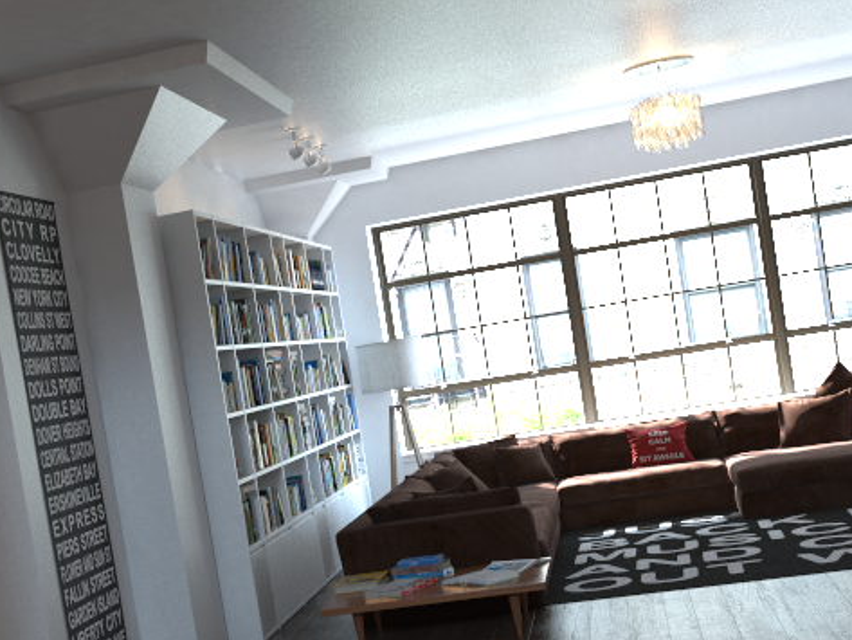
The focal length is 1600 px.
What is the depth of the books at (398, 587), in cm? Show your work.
Edges: (364, 595), (441, 577)
Actual span ≈ 40.0 cm
Span in pixels = √((441 - 364)² + (595 - 577)²) = 79 px
Depth = focal length × actual span / span in pixels = 1600 × 40.0 / 79 = 810.1 cm
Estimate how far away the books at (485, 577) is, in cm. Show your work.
Edges: (442, 584), (521, 572)
Actual span ≈ 39.9 cm
Span in pixels = √((521 - 442)² + (584 - 572)²) = 80 px
Depth = focal length × actual span / span in pixels = 1600 × 39.9 / 80 = 798.0 cm
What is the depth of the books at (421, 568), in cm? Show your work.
Edges: (390, 572), (452, 567)
Actual span ≈ 32.7 cm
Span in pixels = √((452 - 390)² + (572 - 567)²) = 62 px
Depth = focal length × actual span / span in pixels = 1600 × 32.7 / 62 = 843.9 cm
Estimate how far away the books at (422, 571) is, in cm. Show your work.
Edges: (391, 574), (453, 566)
Actual span ≈ 33.0 cm
Span in pixels = √((453 - 391)² + (574 - 566)²) = 63 px
Depth = focal length × actual span / span in pixels = 1600 × 33.0 / 63 = 838.1 cm
